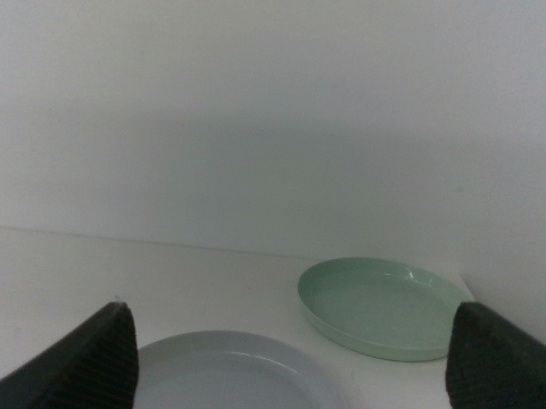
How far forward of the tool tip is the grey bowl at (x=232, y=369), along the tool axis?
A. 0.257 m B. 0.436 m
A.
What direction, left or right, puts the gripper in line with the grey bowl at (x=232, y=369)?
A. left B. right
A.
